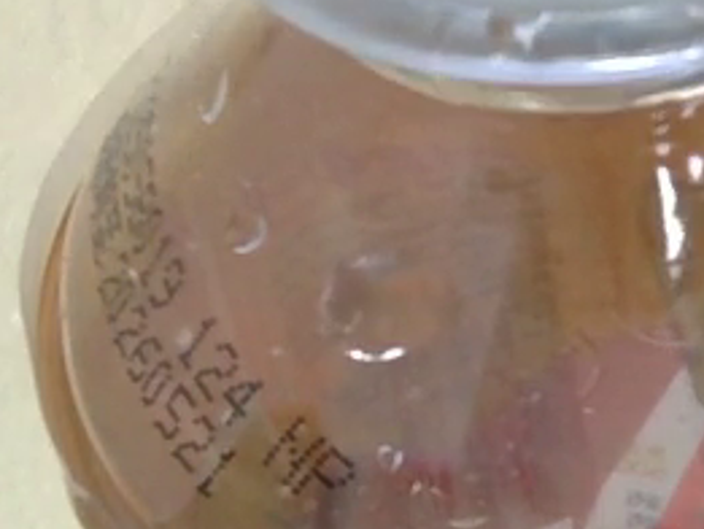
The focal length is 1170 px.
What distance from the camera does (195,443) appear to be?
7.6 centimetres

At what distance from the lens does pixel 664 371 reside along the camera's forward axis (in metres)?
0.069

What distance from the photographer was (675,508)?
68mm

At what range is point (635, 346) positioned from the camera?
69mm

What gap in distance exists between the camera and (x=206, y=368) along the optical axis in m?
0.076

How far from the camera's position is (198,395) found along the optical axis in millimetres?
76

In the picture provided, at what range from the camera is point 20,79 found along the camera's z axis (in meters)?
0.310

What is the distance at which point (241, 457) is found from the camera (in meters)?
0.075

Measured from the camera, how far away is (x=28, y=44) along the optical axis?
31.3cm
